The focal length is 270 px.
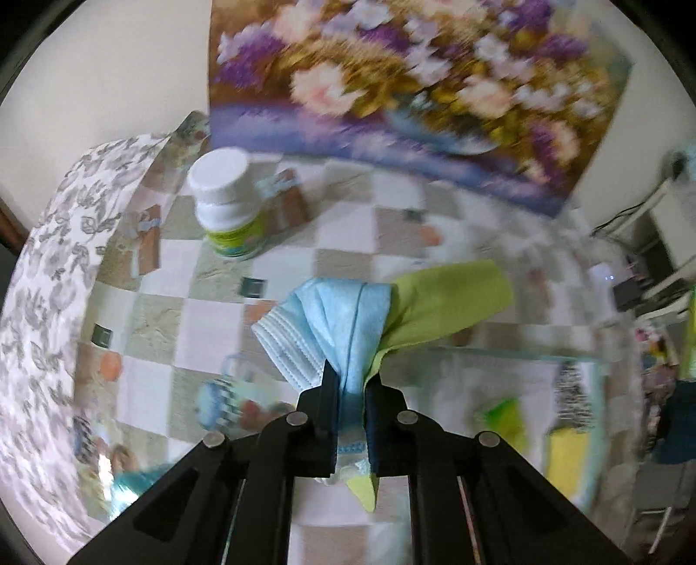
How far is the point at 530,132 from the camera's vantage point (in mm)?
278

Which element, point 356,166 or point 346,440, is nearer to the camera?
point 346,440

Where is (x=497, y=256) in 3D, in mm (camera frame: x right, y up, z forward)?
(209, 59, 325)

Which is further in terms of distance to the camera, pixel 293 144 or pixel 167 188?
pixel 293 144

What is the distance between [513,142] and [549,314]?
0.876ft

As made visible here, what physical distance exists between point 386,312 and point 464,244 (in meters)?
0.268

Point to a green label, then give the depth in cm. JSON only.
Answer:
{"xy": [236, 237], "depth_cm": 23.4}

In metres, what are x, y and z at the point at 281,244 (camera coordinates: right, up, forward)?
(-0.071, 0.060, 0.282)

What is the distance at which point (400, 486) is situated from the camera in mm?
206

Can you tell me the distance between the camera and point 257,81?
0.244 m

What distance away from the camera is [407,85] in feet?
0.835

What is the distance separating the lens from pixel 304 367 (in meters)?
0.113

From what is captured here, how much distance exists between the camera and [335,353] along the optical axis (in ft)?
0.341

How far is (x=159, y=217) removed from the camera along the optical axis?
26.4 centimetres

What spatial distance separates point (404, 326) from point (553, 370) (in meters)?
0.313

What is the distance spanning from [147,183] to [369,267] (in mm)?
350

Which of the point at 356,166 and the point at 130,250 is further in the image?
the point at 356,166

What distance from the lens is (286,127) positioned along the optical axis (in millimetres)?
306

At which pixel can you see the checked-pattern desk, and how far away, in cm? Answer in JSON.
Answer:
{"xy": [205, 313], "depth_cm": 24.0}

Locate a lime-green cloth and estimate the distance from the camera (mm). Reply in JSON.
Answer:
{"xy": [448, 300], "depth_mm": 119}

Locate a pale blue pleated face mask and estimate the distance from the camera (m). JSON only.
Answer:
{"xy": [331, 324], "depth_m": 0.108}
